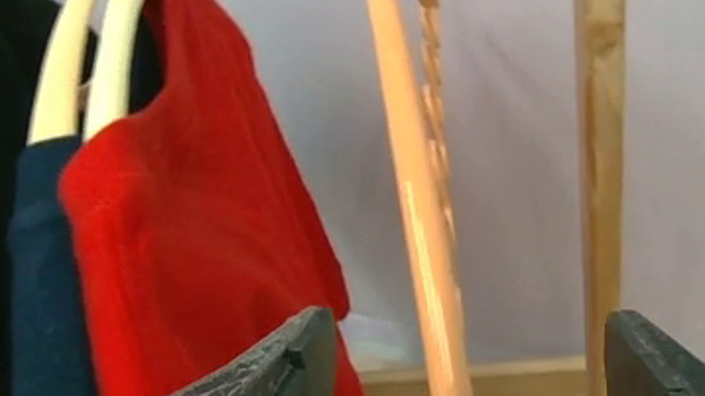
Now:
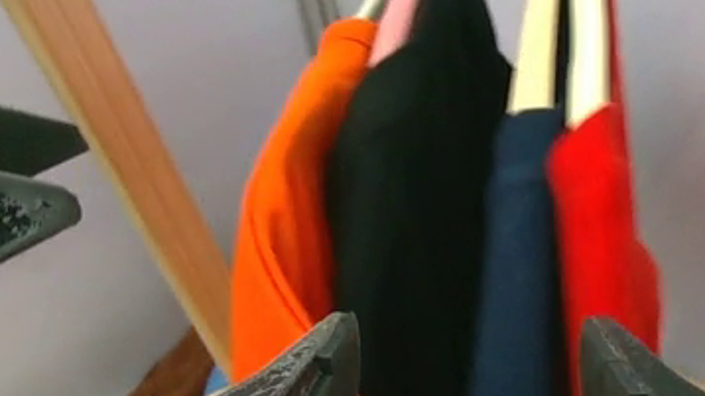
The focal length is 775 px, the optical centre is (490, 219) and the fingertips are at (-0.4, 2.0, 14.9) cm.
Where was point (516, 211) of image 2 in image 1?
[37, 257]
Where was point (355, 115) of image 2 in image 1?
out of view
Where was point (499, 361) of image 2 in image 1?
out of view
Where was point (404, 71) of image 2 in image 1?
out of view
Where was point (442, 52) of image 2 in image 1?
out of view
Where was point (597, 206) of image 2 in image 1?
[108, 234]
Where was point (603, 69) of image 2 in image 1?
[123, 82]
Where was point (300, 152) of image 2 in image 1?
out of view
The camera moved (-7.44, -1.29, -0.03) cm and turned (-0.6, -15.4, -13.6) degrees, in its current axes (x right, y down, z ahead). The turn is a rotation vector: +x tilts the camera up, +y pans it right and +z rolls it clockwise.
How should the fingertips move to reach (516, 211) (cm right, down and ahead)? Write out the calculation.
Match in image 1: (37, 257)
Lens distortion: small
Without the rotation = (37, 257) rotated by (0.6, 15.4, 13.6) degrees = (286, 172)
Disparity in x = 286 - 516 = -230 px
Pixels from centre = 286 - 490 = -204 px
Depth = (focal length * move right - pixels from centre * move ahead) / disparity = (775 * (-7.44) - (-204) * (-0.03)) / (-230) = (-5766 - 6.12) / (-230) = -5772.12 / (-230) = 25.1 cm
Right of the camera = (x - centre x) * depth / focal length = (516 - 490) * 25.1 / 775 = 0.8 cm
Down from the camera = (y - centre y) * depth / focal length = (211 - 219) * 25.1 / 775 = -0.3 cm
From the fingertips = (right, down, depth) - fingertips = (0.8, -0.3, 25.1) - (-0.4, 2.0, 14.9) = (1.2, -2.3, 10.2) cm
Between the fingers? no
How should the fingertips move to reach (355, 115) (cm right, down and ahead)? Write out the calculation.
Match in image 1: out of view, so can't triangulate
Estimated depth ~ 26.0 cm
Right of the camera = (x - centre x) * depth / focal length = (355 - 490) * 26.0 / 775 = -4.5 cm
Down from the camera = (y - centre y) * depth / focal length = (115 - 219) * 26.0 / 775 = -3.5 cm
From the fingertips = (right, down, depth) - fingertips = (-4.5, -3.5, 26.0) - (-0.4, 2.0, 14.9) = (-4.1, -5.5, 11.1) cm
Between the fingers? no
